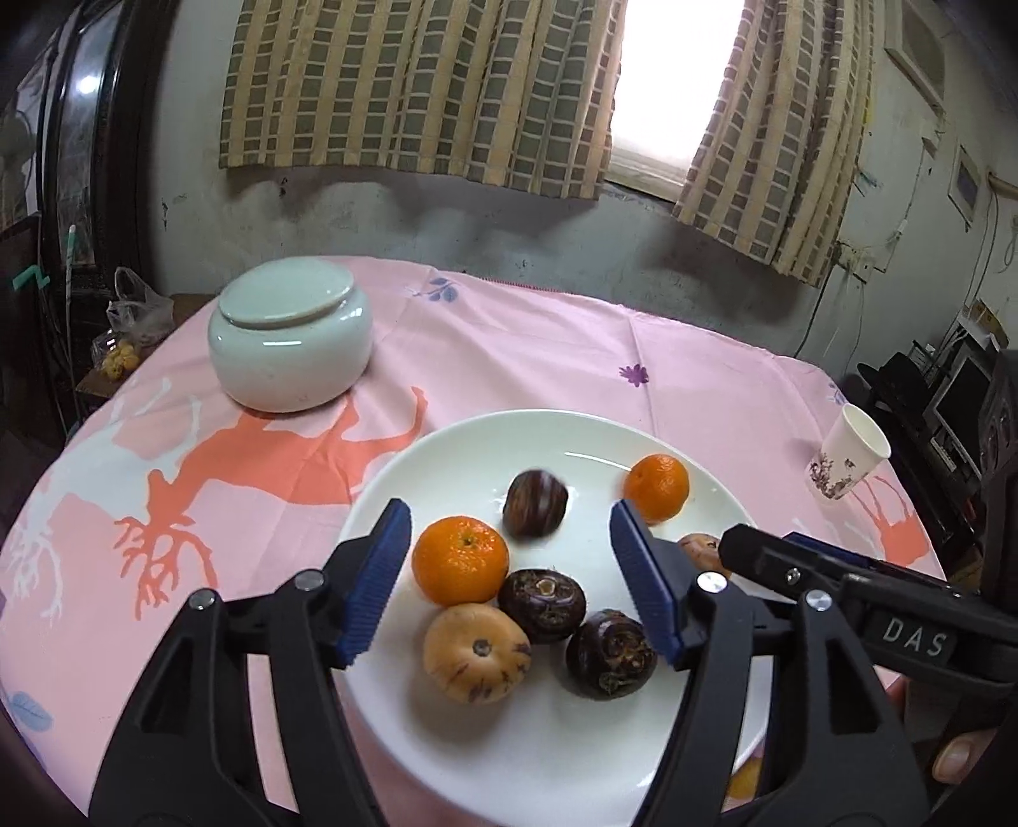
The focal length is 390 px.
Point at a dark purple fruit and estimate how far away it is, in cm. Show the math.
Pixel: (536, 504)
Endpoints: (505, 497), (563, 517)
Apparent size = √((563 − 505)² + (517 − 497)²) = 61 px
Actual size ≈ 3.3 cm
Depth = focal length × actual size / apparent size = 390 × 3.3 / 61 = 21.1 cm
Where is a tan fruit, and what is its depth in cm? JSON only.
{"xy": [476, 653], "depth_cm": 13.3}
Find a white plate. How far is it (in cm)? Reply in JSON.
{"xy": [395, 484], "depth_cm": 20.3}
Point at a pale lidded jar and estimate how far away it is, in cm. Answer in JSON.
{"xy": [290, 347], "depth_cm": 22.6}
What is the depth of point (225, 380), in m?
0.232
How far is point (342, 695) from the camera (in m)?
0.130
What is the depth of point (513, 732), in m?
0.131
